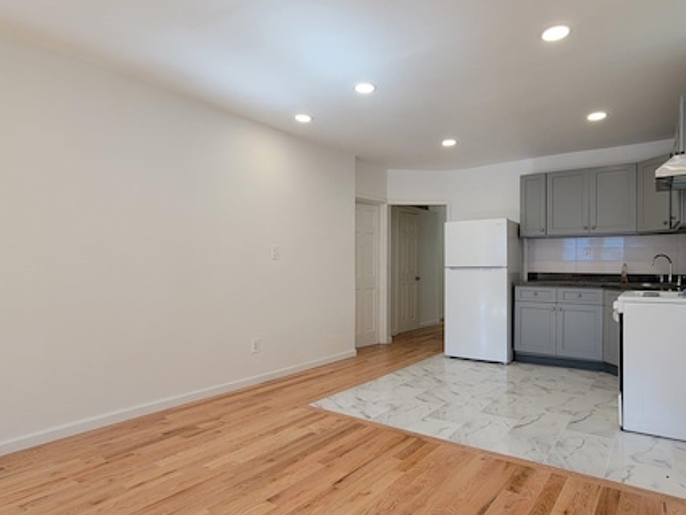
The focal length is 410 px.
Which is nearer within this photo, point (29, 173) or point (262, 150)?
point (29, 173)

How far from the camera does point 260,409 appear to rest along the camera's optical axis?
10.9 feet

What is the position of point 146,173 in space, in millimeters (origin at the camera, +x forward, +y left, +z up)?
(3312, 1478, 629)

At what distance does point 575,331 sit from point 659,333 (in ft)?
6.14

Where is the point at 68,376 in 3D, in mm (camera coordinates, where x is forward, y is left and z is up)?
(2873, 1806, -803)

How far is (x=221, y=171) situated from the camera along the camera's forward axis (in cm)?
383

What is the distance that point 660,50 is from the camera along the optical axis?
259 cm

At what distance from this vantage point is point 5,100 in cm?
270

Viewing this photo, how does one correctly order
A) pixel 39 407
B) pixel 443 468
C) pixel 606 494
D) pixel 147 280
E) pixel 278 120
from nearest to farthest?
pixel 606 494
pixel 443 468
pixel 39 407
pixel 147 280
pixel 278 120

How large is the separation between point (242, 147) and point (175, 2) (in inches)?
68.5

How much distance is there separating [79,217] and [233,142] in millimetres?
1459

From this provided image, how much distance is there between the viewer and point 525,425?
110 inches

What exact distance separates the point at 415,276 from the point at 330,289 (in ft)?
9.09

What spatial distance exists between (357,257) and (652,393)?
3.80 m

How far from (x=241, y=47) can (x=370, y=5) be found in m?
0.92

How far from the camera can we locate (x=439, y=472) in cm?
221

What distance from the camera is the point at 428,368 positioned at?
4.46 metres

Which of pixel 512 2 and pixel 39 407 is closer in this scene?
pixel 512 2

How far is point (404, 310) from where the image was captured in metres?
6.96

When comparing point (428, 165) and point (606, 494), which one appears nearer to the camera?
point (606, 494)

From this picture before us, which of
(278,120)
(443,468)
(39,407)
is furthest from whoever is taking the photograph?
(278,120)

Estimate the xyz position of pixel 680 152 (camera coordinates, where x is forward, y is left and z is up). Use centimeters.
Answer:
(256, -220, 68)

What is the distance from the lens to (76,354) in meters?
2.92
